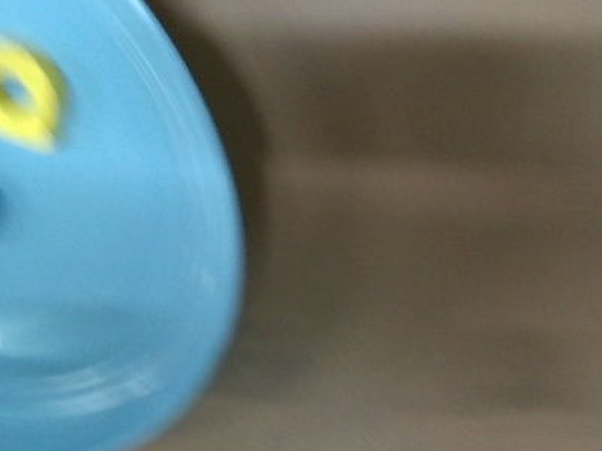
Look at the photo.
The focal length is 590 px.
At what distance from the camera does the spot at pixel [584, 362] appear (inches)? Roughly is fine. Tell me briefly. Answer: Estimated at 8 inches.
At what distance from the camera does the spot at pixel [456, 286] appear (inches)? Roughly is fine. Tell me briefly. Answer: Estimated at 8 inches.
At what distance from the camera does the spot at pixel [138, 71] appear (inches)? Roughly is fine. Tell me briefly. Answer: Estimated at 6 inches.
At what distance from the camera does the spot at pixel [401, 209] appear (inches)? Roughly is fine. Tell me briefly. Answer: Estimated at 7 inches.
